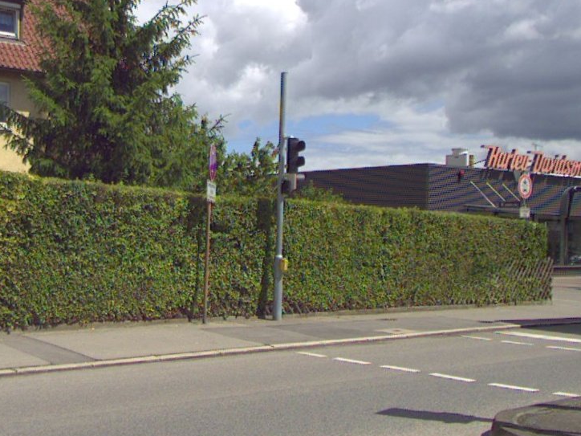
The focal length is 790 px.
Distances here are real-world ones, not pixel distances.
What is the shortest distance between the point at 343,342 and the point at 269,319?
195 cm

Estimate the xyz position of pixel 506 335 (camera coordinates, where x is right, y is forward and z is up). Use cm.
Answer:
(327, 1336, -177)

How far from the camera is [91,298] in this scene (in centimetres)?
1168

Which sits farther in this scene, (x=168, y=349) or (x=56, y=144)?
(x=56, y=144)

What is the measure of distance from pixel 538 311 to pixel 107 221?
9.66m

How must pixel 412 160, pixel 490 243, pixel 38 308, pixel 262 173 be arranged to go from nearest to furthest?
pixel 38 308 < pixel 490 243 < pixel 262 173 < pixel 412 160

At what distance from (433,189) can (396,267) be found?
54.1ft

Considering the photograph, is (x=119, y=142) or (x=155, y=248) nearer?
(x=155, y=248)

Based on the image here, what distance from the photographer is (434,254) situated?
18.3 m

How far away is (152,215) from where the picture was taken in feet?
41.0

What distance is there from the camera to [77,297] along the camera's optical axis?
11.5 metres

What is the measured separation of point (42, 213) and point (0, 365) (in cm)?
312

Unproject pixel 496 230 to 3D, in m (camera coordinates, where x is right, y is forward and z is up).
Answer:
(4.62, 19.86, -0.29)

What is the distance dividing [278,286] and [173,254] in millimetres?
2576

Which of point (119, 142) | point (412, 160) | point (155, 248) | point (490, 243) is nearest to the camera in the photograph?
point (155, 248)

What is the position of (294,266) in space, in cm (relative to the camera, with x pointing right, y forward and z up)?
(4, 1502, -87)

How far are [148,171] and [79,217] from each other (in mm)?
4169

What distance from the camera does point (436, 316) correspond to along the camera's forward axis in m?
15.4

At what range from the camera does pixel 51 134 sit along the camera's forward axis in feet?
49.6

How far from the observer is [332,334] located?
12.3 meters

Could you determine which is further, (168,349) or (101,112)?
(101,112)

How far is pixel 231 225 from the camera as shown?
45.3ft

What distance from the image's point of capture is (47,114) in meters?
15.0
